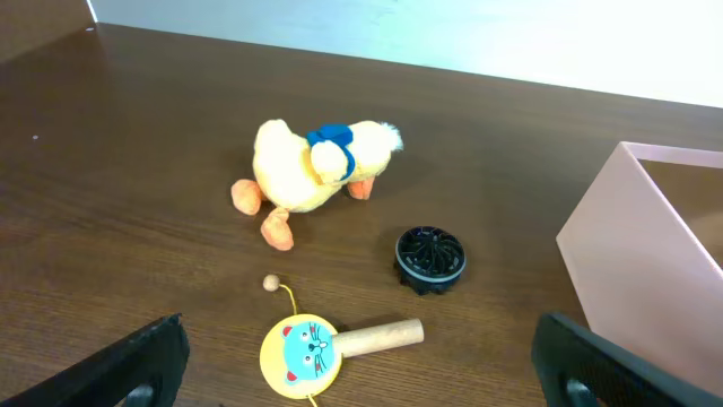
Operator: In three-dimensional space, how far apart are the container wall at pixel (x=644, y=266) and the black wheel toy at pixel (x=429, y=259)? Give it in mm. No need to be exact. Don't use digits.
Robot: One hundred thirty millimetres.
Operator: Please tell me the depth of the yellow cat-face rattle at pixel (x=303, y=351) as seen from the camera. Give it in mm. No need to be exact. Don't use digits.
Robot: Two hundred twenty millimetres.
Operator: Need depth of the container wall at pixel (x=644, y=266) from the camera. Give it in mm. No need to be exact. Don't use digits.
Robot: Two hundred eighteen millimetres.
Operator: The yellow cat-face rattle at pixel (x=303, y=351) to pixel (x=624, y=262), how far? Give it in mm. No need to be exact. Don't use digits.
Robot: Two hundred twelve millimetres.
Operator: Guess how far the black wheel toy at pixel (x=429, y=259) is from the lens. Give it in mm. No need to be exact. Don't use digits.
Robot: Two hundred sixty-seven millimetres.
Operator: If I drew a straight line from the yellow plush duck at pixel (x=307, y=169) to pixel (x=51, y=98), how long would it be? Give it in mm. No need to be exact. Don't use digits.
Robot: Three hundred seventy-three millimetres.
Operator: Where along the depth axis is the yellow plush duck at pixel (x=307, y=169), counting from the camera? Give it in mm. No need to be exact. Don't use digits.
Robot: Two hundred eighty millimetres.
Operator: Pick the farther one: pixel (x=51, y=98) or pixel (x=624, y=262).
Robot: Pixel (x=51, y=98).
